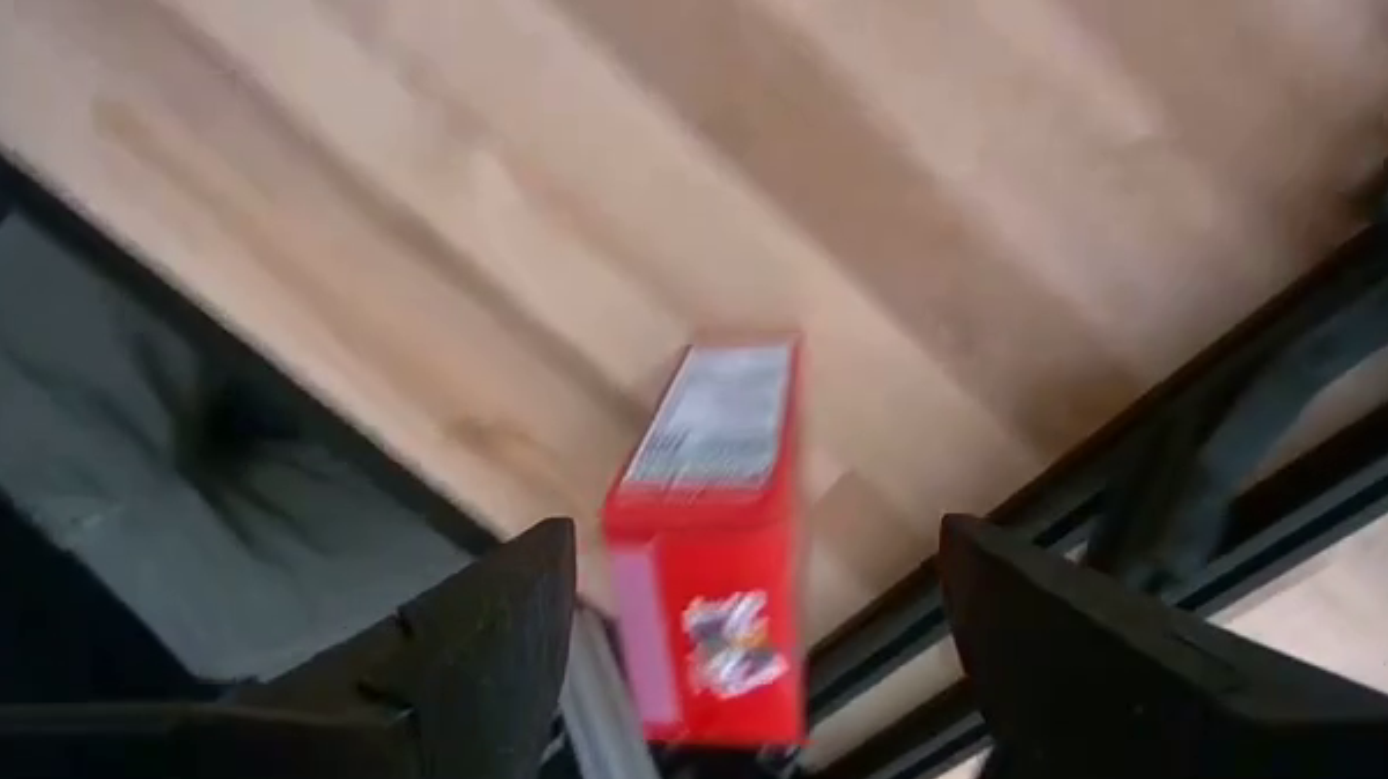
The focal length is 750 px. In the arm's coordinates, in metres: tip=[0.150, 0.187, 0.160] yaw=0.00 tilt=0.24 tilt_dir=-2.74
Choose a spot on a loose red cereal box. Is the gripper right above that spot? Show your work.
Loose red cereal box: at (711, 544)
Spot straight below the gripper: (836, 259)
Error right in the image ≈ -0.018 m
Error up in the image ≈ -0.037 m
Image right, in the arm's axes = (cos(yaw), sin(yaw)) = (cos(0.00), sin(0.00)) = (1.000, 0.000)
Image up, in the arm's axes = (-sin(yaw), cos(yaw)) = (0.000, 1.000)
Move = error right * image right + error up * image up = -0.018 * (1.000, 0.000) + (-0.037) * (0.000, 1.000) = (-0.018, -0.037) m
Target = tip + move = (0.150, 0.187) + (-0.018, -0.037) = (0.132, 0.150) m
Distance to move = sqrt((-0.018)^2 + (-0.037)^2) = 0.041 m
Lined up (within 0.02 m)? 0.041 >= 0.02, so no
